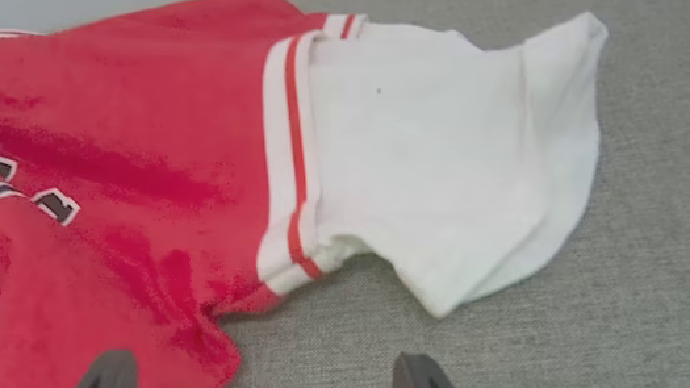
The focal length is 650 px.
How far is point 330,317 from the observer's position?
194mm

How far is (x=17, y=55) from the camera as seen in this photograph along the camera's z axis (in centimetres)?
23.4

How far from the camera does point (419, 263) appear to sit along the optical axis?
189 mm

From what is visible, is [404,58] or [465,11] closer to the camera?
[404,58]

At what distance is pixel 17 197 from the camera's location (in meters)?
0.19

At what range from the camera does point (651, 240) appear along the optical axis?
20.5 centimetres

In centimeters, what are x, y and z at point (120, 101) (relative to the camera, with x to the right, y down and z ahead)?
(-8.1, -3.3, 22.8)

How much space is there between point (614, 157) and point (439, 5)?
0.12 m

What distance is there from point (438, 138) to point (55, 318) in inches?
5.07

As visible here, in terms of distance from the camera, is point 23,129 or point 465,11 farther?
point 465,11

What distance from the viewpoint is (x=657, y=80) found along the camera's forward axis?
0.26m

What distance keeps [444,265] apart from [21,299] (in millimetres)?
118

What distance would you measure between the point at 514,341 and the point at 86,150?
0.15m

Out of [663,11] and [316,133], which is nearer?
[316,133]

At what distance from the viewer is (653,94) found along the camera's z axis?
0.821ft

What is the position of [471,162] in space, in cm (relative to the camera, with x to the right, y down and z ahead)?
(3.8, -0.9, 21.0)

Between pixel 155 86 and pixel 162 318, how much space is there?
0.09 meters

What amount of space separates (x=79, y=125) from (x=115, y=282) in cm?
7.0

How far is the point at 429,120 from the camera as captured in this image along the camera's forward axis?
0.22m

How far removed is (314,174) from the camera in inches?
8.40

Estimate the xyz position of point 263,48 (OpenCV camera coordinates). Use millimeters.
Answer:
(-30, -53, 240)
